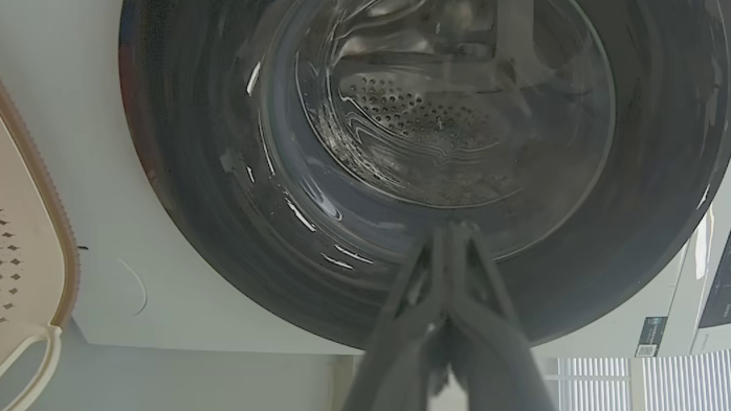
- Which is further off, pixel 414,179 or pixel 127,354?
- pixel 127,354
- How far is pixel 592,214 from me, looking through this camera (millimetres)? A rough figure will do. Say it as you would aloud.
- four hundred forty-eight millimetres
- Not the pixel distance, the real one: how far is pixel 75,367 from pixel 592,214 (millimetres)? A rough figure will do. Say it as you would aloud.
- six hundred eighty-four millimetres
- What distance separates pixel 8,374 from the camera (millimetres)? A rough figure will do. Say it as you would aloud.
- four hundred eighty-one millimetres
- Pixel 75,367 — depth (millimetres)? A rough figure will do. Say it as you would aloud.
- seven hundred forty-eight millimetres
